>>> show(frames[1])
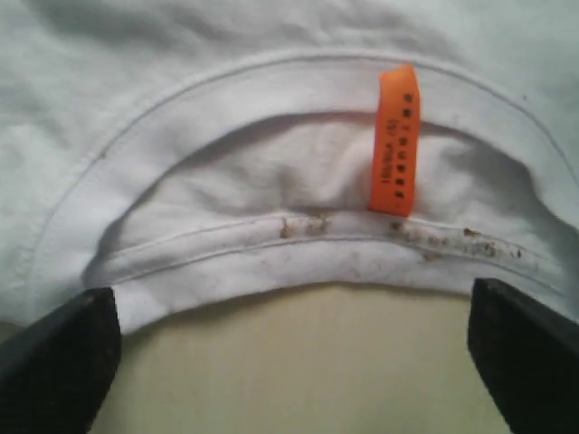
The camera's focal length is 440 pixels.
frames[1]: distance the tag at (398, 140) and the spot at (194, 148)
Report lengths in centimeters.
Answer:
6.0 centimetres
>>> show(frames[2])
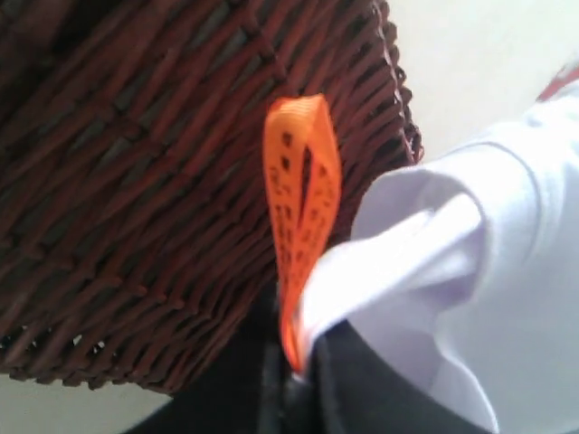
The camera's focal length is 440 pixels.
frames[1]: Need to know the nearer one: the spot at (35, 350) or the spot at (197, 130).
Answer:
the spot at (35, 350)
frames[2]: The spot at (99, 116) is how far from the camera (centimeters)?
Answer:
12.7 centimetres
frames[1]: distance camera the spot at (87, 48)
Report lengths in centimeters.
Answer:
12.8 centimetres
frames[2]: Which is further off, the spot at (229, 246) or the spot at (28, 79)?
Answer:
the spot at (229, 246)
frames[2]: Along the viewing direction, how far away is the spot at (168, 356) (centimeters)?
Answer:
23.5 centimetres
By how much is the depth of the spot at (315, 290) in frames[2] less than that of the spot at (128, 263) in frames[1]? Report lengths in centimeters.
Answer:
3.4 centimetres
